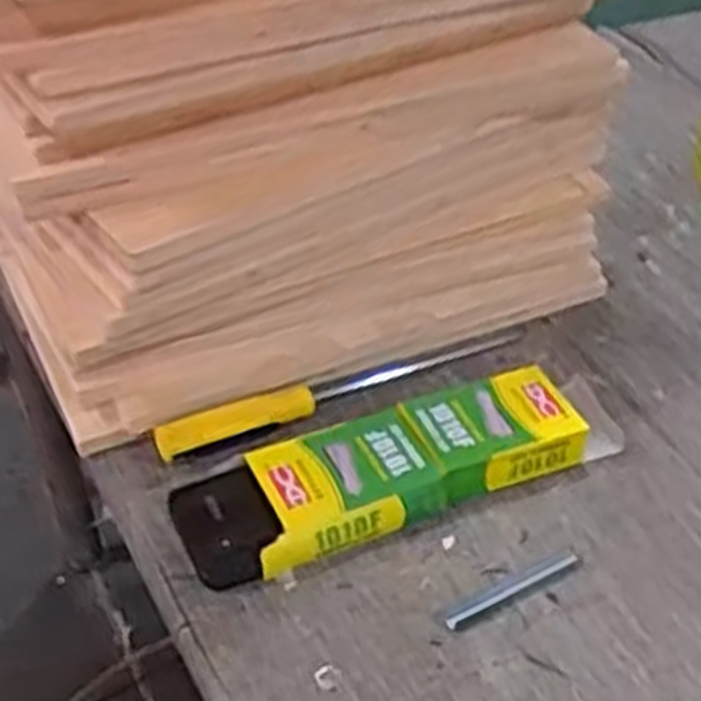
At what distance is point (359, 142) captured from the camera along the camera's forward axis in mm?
766

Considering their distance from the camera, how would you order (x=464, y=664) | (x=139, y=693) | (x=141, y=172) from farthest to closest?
1. (x=139, y=693)
2. (x=141, y=172)
3. (x=464, y=664)

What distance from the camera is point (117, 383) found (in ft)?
2.542

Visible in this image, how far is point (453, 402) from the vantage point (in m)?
0.757

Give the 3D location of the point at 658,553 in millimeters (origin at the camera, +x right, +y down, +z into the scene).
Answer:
(197, 129, 701)

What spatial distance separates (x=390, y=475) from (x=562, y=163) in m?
0.302

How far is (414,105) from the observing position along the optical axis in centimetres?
77.5

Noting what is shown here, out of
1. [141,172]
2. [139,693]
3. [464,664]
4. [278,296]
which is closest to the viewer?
[464,664]

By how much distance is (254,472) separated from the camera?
0.718m

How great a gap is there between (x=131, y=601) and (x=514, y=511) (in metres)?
0.770

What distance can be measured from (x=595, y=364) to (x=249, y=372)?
10.43 inches

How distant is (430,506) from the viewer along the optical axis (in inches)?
28.40

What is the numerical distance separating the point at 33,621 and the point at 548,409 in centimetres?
75.2

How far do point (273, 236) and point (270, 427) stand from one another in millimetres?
128

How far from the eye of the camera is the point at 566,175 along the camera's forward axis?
34.48 inches

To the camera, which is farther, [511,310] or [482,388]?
[511,310]

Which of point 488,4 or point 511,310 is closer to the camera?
point 488,4

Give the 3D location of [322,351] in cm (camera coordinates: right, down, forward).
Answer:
(-2.0, 0.1, 81.3)

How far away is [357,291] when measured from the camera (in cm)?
82.2

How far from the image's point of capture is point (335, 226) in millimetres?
784

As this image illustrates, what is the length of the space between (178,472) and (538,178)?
1.157 ft

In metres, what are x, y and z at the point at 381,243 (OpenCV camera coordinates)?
(0.023, -0.075, 0.812)
